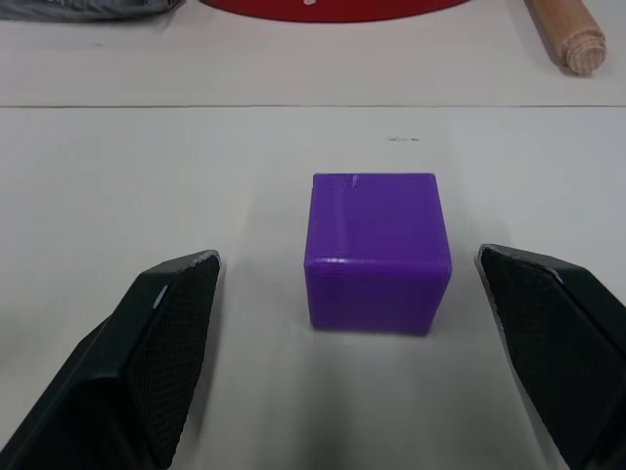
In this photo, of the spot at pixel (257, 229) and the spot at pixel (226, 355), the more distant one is the spot at pixel (257, 229).
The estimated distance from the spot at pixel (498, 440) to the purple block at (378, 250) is 1.9 inches.
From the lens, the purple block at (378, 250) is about 3.2 inches away.
